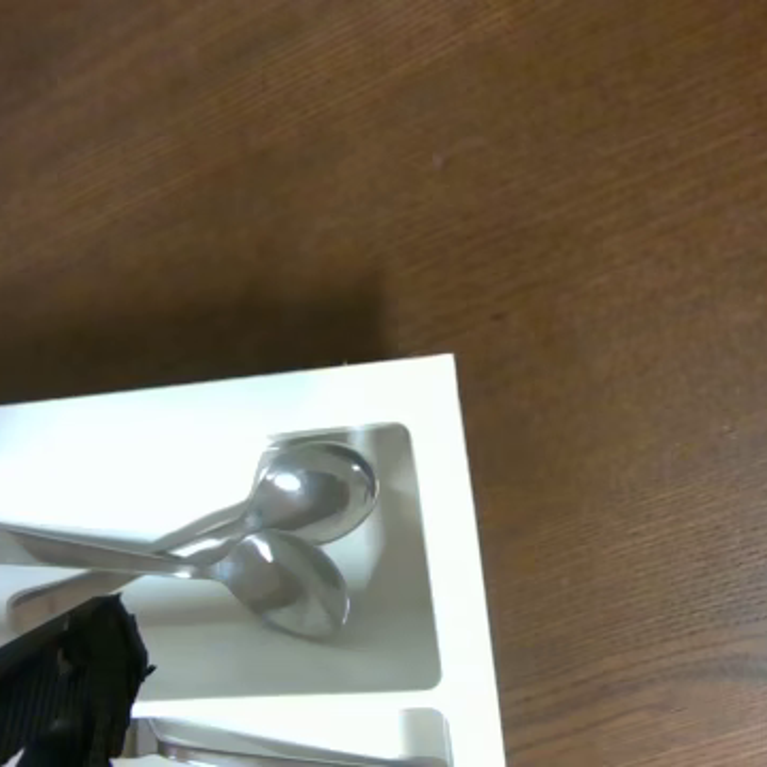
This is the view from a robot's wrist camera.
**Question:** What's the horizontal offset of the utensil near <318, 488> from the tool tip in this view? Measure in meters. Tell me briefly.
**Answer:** Roughly 0.057m to the left for the utensil near <318, 488>.

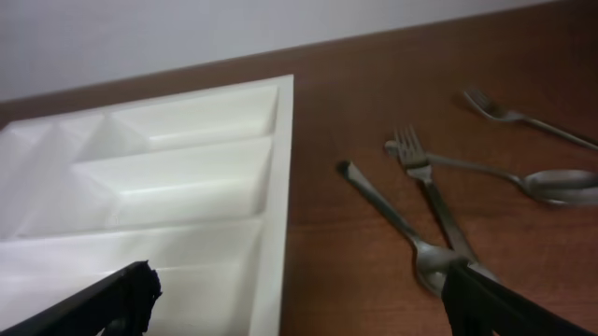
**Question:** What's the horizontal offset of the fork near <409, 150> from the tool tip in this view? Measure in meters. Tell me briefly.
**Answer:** Roughly 0.122m to the right for the fork near <409, 150>.

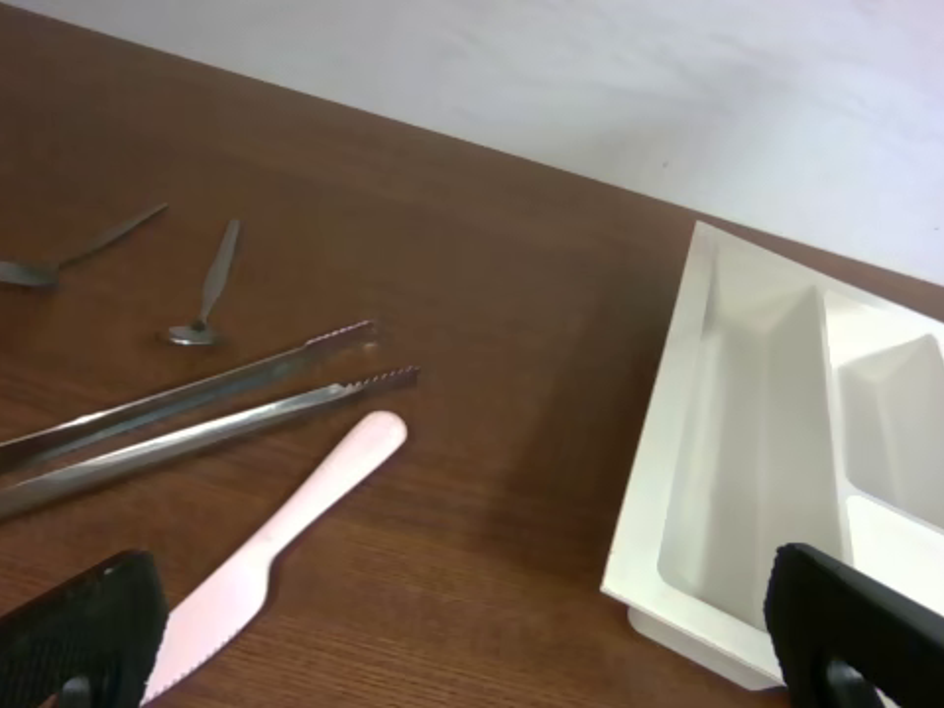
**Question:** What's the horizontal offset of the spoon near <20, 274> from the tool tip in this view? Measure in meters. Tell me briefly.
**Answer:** Roughly 0.229m to the left for the spoon near <20, 274>.

